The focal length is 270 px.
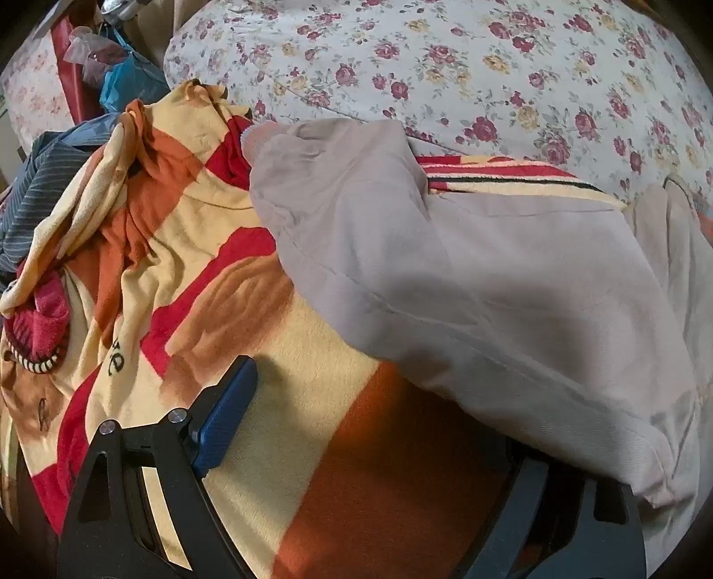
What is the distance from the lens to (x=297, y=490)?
0.273 feet

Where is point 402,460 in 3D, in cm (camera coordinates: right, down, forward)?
(1.8, 6.3, 8.7)

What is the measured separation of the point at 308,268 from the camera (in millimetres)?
122

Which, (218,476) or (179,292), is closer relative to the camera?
(218,476)

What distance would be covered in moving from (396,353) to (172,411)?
79mm

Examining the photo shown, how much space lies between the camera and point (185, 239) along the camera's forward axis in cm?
23.3

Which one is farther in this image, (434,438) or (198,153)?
(198,153)

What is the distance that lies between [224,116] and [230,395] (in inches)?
13.39

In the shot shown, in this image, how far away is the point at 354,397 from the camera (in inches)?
4.20

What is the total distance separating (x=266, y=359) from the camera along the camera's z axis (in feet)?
0.390

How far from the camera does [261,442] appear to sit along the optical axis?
9.5 centimetres

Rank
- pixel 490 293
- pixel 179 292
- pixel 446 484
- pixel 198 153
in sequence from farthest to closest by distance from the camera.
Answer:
pixel 198 153 → pixel 179 292 → pixel 490 293 → pixel 446 484

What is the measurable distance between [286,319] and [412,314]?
0.064 meters

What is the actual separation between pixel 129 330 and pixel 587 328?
0.277m

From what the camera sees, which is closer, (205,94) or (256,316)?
(256,316)

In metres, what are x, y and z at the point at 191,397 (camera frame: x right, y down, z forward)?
(-0.087, 0.057, 0.121)

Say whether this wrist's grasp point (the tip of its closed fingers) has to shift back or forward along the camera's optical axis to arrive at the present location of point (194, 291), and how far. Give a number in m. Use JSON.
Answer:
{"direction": "forward", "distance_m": 0.065}

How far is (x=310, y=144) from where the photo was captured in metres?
0.233

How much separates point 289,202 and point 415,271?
13.4 centimetres

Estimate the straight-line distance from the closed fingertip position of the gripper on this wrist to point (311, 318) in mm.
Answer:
30

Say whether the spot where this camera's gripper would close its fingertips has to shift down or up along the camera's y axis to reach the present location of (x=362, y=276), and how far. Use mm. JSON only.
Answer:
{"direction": "up", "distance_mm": 41}

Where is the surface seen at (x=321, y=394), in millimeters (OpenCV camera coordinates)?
(-13, 43, 108)

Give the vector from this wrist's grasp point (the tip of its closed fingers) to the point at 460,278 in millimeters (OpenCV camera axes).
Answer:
(55, -42, 2)

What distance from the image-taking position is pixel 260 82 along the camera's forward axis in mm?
282

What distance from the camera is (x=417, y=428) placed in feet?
0.310

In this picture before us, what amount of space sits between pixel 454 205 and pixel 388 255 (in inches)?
4.03

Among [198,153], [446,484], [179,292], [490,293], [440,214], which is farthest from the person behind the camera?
[198,153]
